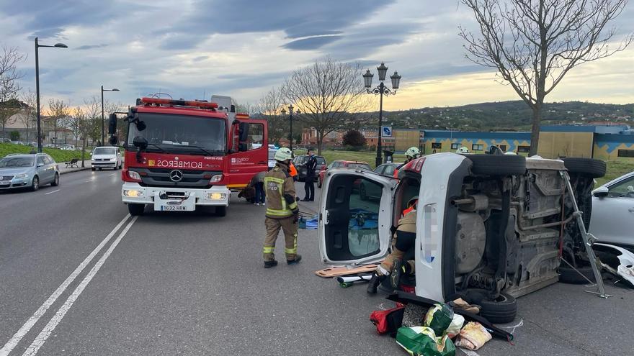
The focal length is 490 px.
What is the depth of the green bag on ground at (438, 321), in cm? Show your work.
Endpoints: (448, 305), (429, 327)
Physical span: about 25.1 cm
Apparent span = sqrt((448 - 429)^2 + (327 - 305)^2) = 29 px
Distance = focal length * physical span / apparent span = 490 * 25.1 / 29 = 424.1 cm
